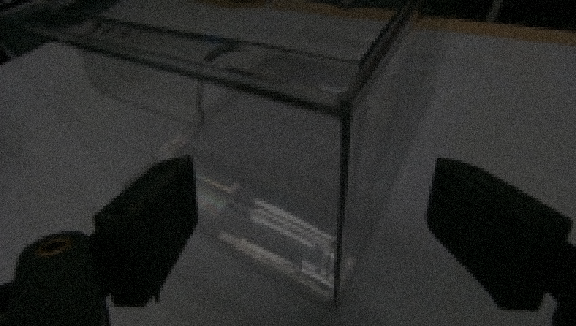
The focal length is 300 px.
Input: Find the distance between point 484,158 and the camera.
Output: 7.1 in
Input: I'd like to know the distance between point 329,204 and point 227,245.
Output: 2.4 in
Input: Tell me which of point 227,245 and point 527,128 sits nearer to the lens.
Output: point 227,245
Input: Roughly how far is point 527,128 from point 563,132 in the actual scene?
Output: 0.7 in
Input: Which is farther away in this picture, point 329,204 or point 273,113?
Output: point 273,113
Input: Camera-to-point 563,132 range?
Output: 7.4 in
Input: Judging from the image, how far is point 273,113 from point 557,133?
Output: 7.5 in
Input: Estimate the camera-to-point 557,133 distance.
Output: 7.4 in
